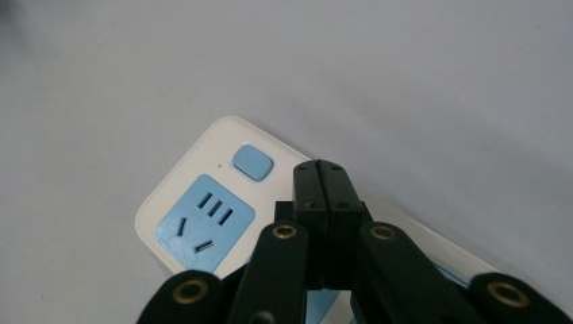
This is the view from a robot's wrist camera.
(1) Looking at this photo, what's the depth of the power strip at 206,212?
A: 12cm
B: 23cm
Solution: A
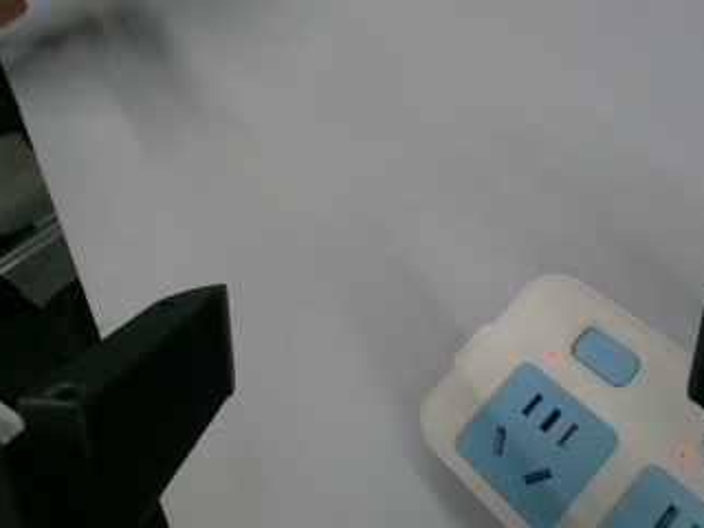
(2) Looking at this photo, what's the depth of the power strip at 564,423?
A: 28cm
B: 14cm
Solution: B
